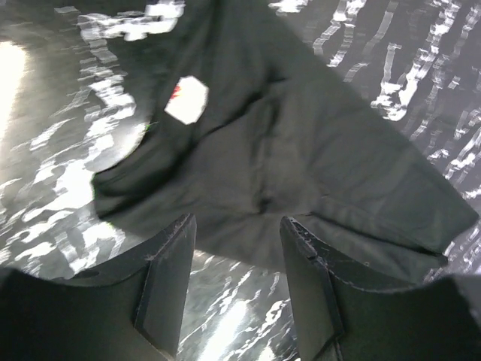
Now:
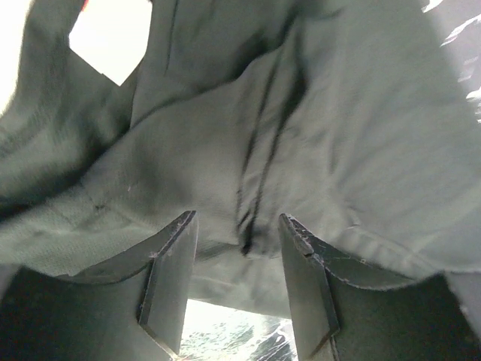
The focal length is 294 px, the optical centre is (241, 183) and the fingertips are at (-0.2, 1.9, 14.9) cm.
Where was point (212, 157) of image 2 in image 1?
[235, 158]
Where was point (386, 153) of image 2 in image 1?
[333, 144]
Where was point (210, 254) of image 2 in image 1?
[240, 220]
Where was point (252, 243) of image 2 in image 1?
[264, 208]
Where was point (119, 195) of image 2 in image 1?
[193, 181]
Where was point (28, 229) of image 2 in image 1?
[152, 203]
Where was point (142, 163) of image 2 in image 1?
[200, 164]
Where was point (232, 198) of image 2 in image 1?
[248, 181]
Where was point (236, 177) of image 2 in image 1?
[249, 168]
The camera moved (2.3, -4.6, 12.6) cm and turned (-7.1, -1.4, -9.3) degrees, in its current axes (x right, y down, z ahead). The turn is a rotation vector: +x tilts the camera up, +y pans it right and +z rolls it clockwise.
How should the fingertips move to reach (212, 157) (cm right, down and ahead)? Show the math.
Same point in image 1: (235, 158)
Lens distortion: small
Corrected for the turn = (235, 158) rotated by (7.1, 1.4, 9.3) degrees = (249, 121)
Shift in x = 249 - 212 = 37 px
Pixels from centre = 249 - 241 = 8 px
Depth = (focal length × move right - pixels from centre × move ahead) / shift = (294 × 2.3 - 8 × 12.6) / 37 = (676.2 - 100.8) / 37 = 575.4 / 37 = 15.6 cm
Right of the camera = (x - centre x) × depth / focal length = (212 - 241) × 15.6 / 294 = -1.5 cm
Down from the camera = (y - centre y) × depth / focal length = (157 - 183) × 15.6 / 294 = -1.4 cm
Offset = (right, down, depth) - fingertips = (-1.5, -1.4, 15.6) - (-0.2, 1.9, 14.9) = (-1.3, -3.3, 0.7) cm
Between the fingers? no
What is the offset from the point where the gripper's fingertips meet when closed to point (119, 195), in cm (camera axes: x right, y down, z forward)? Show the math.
Same point in image 1: (193, 181)
Lens distortion: small
Corrected for the turn = (193, 181) rotated by (7.1, 1.4, 9.3) degrees = (204, 137)
Shift in x = 204 - 119 = 85 px
Pixels from centre = 204 - 241 = -37 px
Depth = (focal length × move right - pixels from centre × move ahead) / shift = (294 × 2.3 - (-37) × 12.6) / 85 = (676.2 - (-466.2)) / 85 = 1142.4 / 85 = 13.4 cm
Right of the camera = (x - centre x) × depth / focal length = (119 - 241) × 13.4 / 294 = -5.6 cm
Down from the camera = (y - centre y) × depth / focal length = (195 - 183) × 13.4 / 294 = 0.5 cm
Offset = (right, down, depth) - fingertips = (-5.6, 0.5, 13.4) - (-0.2, 1.9, 14.9) = (-5.4, -1.4, -1.5) cm
Between the fingers? no
